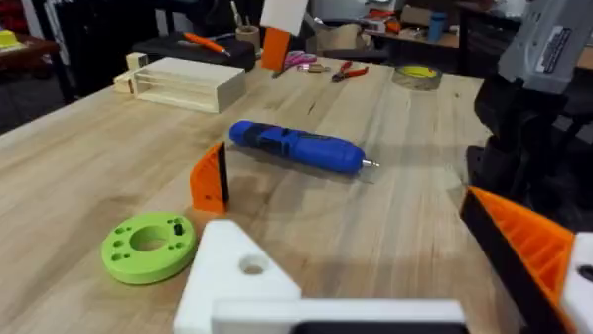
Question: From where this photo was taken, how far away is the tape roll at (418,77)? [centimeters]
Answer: about 79.2 cm

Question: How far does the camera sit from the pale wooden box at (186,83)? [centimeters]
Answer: about 66.0 cm

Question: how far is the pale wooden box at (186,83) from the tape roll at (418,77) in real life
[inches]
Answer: about 19.2 in

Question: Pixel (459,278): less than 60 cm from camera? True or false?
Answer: true

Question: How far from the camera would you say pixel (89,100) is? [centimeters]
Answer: about 69.2 cm

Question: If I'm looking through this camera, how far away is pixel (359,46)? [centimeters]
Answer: about 156.5 cm

